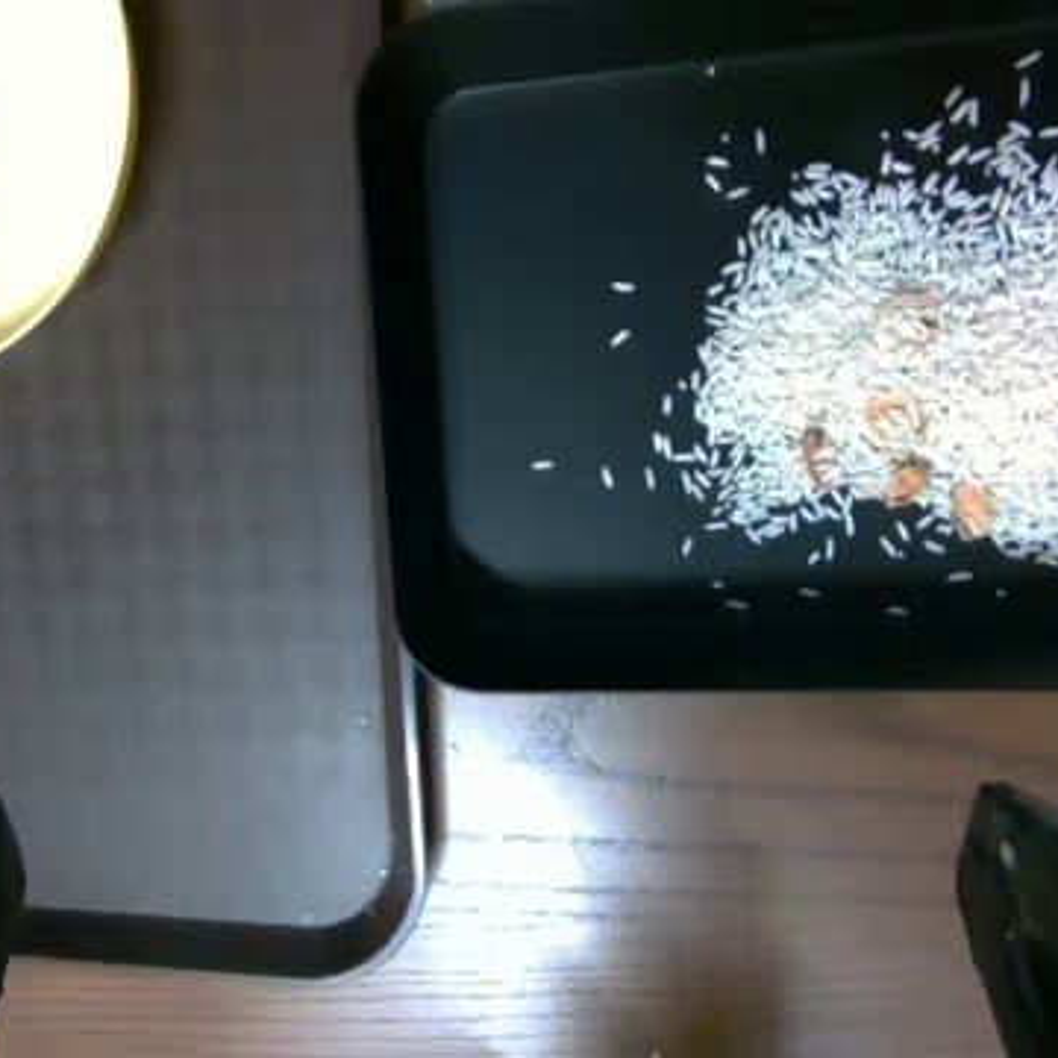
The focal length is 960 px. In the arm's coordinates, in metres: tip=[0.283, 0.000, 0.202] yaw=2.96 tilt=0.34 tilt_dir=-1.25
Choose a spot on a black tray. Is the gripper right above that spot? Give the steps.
Black tray: pixel (548, 107)
Going straight down, the gripper lands at: (585, 547)
Gap right in the picture ≈ -0.013 m
Gap up in the picture ≈ 0.133 m
Picture right, in the arm's axes = (cos(yaw), sin(yaw)) = (cos(2.96), sin(2.96)) = (-0.984, 0.181)
Picture up, in the arm's axes = (-sin(yaw), cos(yaw)) = (-0.181, -0.984)
Move = gap right × picture right + gap up × picture up = -0.013 × (-0.984, 0.181) + 0.133 × (-0.181, -0.984) = (-0.011, -0.133) m
Goal = tip + move = (0.283, 0.000) + (-0.011, -0.133) = (0.272, -0.133) m
Length of the move = √((-0.011)² + (-0.133)²) = 0.133 m
Lined up (within 0.02 m)? 0.133 ≥ 0.02, so no
